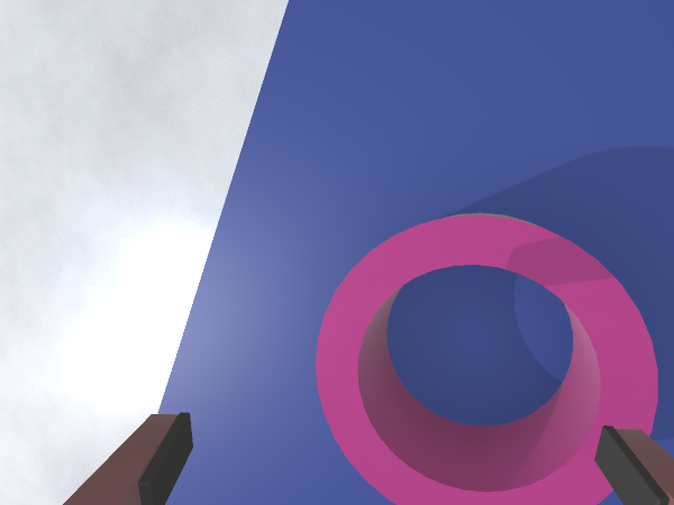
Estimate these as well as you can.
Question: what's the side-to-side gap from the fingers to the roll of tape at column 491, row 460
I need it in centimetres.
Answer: Right: 4.0 centimetres.

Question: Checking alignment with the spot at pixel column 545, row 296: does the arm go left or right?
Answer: Right.

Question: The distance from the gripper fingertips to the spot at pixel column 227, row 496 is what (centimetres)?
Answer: Around 17.4 centimetres.

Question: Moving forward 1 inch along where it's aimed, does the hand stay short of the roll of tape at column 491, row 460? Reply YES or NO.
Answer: YES.

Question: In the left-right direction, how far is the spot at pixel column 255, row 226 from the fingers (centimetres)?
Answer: Left: 5.7 centimetres.

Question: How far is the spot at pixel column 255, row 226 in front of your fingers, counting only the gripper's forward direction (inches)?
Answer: Around 4.8 inches.

